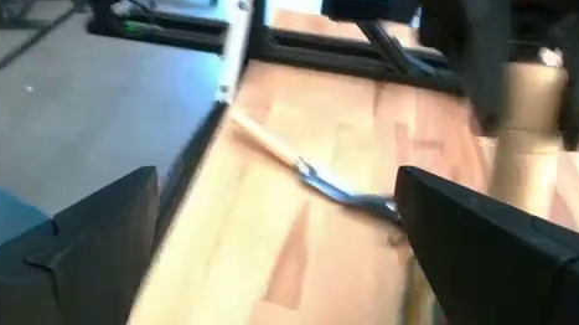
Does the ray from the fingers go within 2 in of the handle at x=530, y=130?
no
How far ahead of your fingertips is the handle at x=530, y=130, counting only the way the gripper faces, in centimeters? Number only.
2.6
